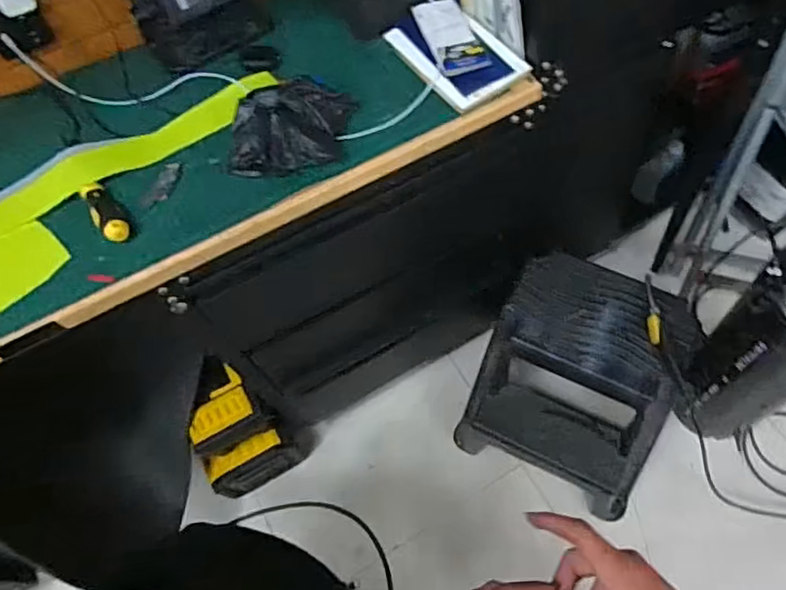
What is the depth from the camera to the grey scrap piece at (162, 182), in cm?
85.9
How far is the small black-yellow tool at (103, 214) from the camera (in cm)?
81.4
